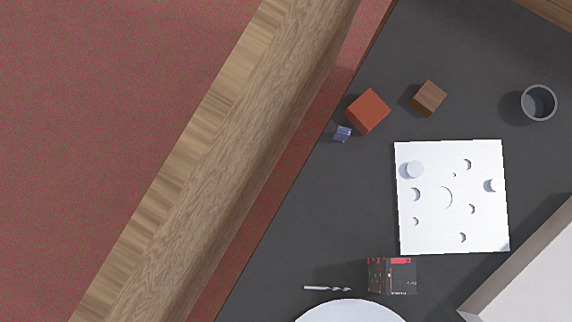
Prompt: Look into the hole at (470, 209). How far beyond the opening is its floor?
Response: around 0.6 cm

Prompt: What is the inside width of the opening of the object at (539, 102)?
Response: around 4.5 cm

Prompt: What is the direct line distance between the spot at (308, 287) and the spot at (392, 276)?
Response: around 15.8 cm

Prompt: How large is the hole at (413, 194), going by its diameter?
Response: around 2.0 cm

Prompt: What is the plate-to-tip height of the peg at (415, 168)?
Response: around 1.7 cm

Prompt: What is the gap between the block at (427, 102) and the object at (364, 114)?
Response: around 3.8 cm

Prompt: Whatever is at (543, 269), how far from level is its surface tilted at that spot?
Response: around 0 degrees

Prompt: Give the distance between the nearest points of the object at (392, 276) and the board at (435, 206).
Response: around 0.7 cm

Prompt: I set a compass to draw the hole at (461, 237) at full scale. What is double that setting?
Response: around 1.4 cm

